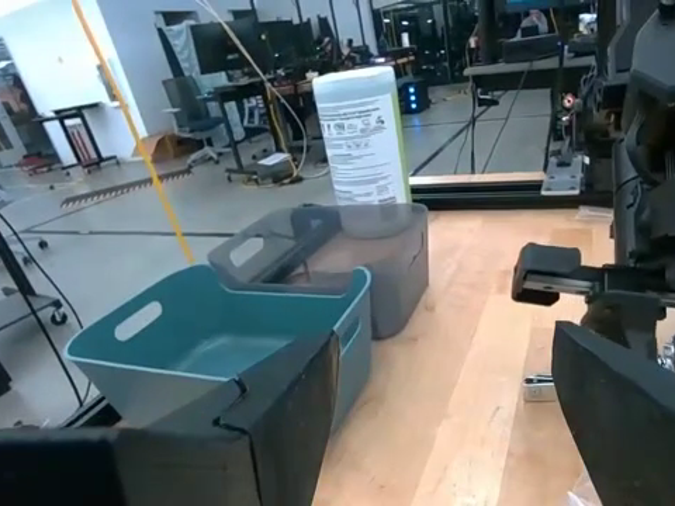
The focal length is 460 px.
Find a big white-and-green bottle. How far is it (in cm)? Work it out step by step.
Location: (363, 139)
Edges: (324, 143), (402, 133)
Span in the image = √((402 − 324)² + (143 − 133)²) = 79 px
True span ≈ 10.1 cm
Distance from the camera = focal length × true span / span in the image = 460 × 10.1 / 79 = 58.8 cm
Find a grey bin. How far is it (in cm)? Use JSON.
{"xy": [329, 260], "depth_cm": 57.0}
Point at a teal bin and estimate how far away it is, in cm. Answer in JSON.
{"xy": [217, 345], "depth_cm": 42.8}
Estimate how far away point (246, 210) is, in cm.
366.3
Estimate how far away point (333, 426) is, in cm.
30.4
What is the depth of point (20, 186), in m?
5.081
